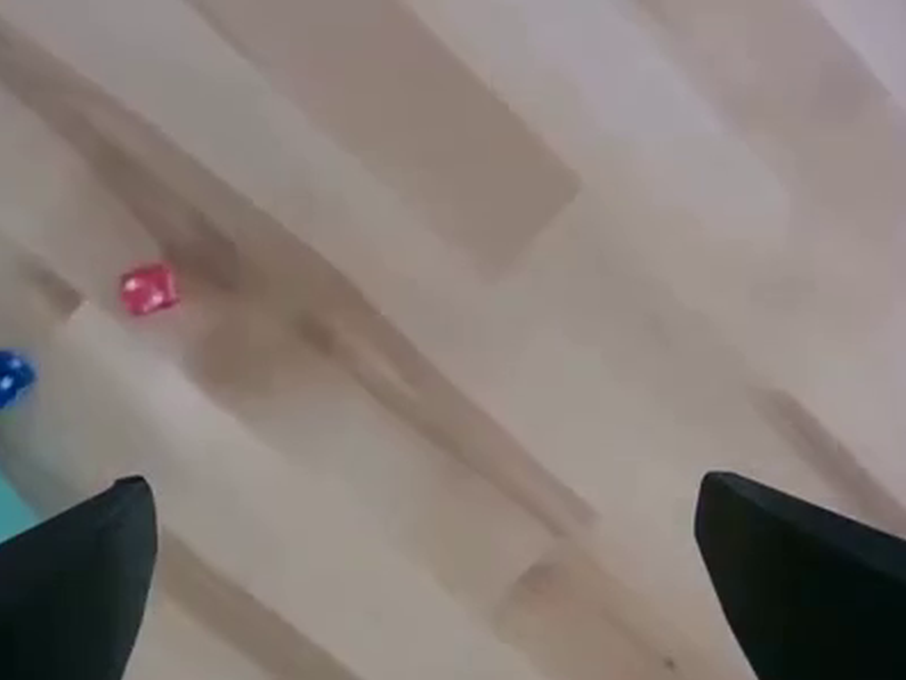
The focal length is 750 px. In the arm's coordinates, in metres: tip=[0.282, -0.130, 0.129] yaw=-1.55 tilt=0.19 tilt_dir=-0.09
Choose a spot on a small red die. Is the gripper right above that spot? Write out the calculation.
Small red die: at (149, 284)
Going straight down, the gripper lands at: (397, 382)
Error right in the image ~ -0.077 m
Error up in the image ~ 0.033 m
Image right, in the arm's axes = (cos(yaw), sin(yaw)) = (cos(-1.55), sin(-1.55)) = (0.021, -1.000)
Image up, in the arm's axes = (-sin(yaw), cos(yaw)) = (1.000, 0.021)
Move = error right * image right + error up * image up = -0.077 * (0.021, -1.000) + 0.033 * (1.000, 0.021) = (0.031, 0.078) m
Goal = tip + move = (0.282, -0.130) + (0.031, 0.078) = (0.313, -0.052) m
Length of the move = sqrt(0.031**2 + 0.078**2) = 0.084 m
Lined up (within 0.02 m)? 0.084 >= 0.02, so no
